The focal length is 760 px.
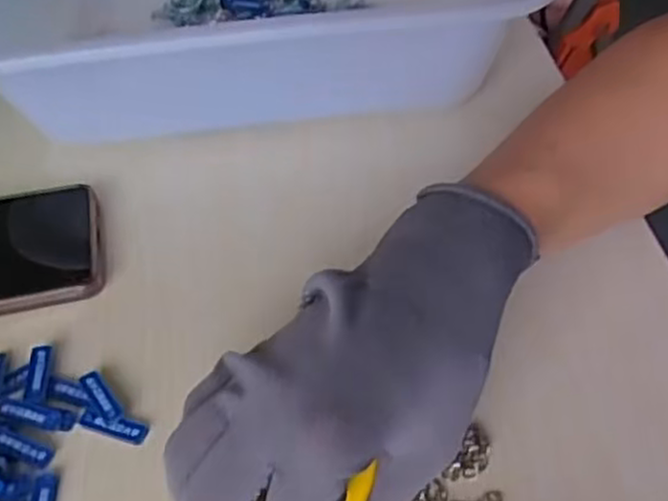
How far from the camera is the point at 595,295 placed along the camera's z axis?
13.62 inches

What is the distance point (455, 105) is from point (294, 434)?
0.914ft

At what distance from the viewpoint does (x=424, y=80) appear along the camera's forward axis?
41.6cm

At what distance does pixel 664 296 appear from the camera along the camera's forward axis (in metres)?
0.34

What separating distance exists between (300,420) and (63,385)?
0.15m

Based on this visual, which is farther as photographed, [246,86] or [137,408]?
[246,86]

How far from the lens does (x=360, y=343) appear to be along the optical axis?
23.3 centimetres

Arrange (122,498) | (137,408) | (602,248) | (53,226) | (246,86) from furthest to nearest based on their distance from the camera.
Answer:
(53,226)
(246,86)
(602,248)
(137,408)
(122,498)

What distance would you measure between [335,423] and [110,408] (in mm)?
132

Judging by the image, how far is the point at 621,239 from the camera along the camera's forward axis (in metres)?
0.36

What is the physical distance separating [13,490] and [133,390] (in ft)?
0.20

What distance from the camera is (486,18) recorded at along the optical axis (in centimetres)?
37.9

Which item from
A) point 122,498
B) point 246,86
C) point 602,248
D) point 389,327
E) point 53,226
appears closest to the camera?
point 389,327

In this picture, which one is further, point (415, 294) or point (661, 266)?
point (661, 266)

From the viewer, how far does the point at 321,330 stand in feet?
0.80

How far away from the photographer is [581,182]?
28.8cm

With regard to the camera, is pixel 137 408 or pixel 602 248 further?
pixel 602 248

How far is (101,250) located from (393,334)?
203 millimetres

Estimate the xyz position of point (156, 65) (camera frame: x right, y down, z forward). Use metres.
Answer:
(-0.086, -0.090, 0.381)

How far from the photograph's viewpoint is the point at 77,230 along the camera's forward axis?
455 mm

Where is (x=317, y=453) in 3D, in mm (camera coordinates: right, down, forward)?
(-5, 61, 224)

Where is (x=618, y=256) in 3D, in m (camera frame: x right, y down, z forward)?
(0.136, 0.003, 0.356)

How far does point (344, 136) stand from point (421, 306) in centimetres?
22.2
